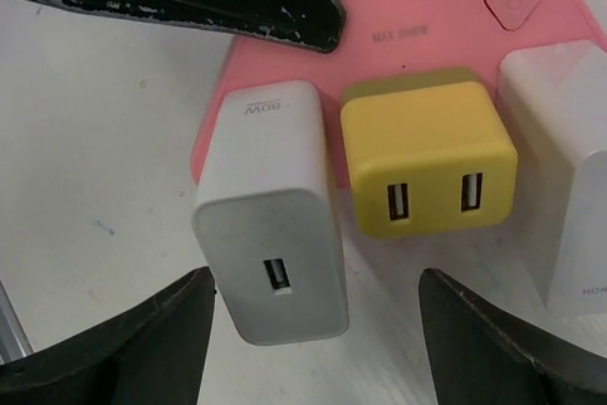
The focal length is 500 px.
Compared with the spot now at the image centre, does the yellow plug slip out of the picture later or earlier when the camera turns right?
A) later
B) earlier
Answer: A) later
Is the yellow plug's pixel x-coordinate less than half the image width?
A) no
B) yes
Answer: A) no
